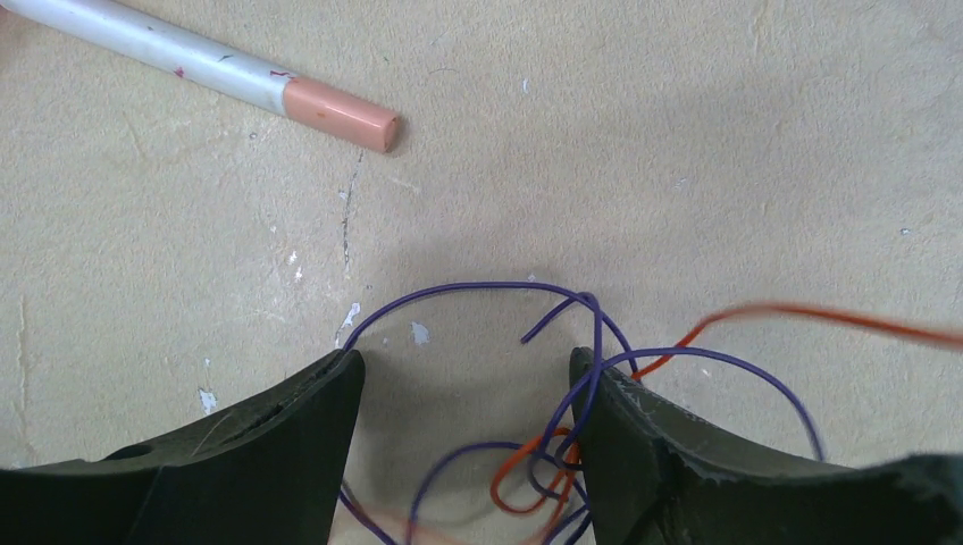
how wide the pink cap at (323, 107) is?
Answer:
about 1.2 centimeters
Looking at this picture, how long is the pink cap at (323, 107)?
Answer:
about 3.3 centimeters
Estimate, in the real 3D scene, the distance from the white-and-pink marker at (376, 125) to the pink cap at (323, 107).
Answer:
about 1.6 centimeters
